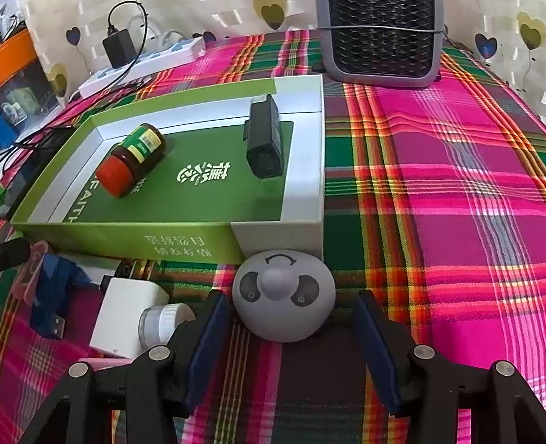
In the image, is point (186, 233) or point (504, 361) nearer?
point (504, 361)

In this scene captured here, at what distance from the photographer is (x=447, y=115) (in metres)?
0.205

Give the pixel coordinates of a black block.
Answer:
(264, 139)

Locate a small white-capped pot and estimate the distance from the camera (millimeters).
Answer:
[164, 317], 108 millimeters

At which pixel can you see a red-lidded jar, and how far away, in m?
(131, 160), 0.192 m

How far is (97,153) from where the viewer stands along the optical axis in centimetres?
25.6

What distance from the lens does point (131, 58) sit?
0.416 metres

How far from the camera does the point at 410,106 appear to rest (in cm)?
21.6

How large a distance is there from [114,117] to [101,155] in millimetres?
41

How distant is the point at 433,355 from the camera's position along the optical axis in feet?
0.224

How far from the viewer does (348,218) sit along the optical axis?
0.505 ft

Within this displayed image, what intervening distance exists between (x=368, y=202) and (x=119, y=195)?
0.176 meters

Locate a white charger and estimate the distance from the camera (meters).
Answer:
(127,320), 0.116 meters

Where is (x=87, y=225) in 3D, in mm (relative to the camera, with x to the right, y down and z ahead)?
(-107, 2, 141)

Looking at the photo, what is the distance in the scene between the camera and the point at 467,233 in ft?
0.436

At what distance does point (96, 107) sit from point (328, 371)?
1.524ft

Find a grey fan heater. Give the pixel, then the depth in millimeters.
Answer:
(377,17), 189 millimeters

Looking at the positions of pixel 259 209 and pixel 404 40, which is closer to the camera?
pixel 259 209

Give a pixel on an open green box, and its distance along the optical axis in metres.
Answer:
(127, 238), 0.144 metres

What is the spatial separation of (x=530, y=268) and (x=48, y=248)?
309mm

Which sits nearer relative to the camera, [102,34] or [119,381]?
[119,381]

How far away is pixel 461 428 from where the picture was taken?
3.00 inches

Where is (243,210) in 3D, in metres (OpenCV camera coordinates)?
(-0.017, -0.006, 0.169)
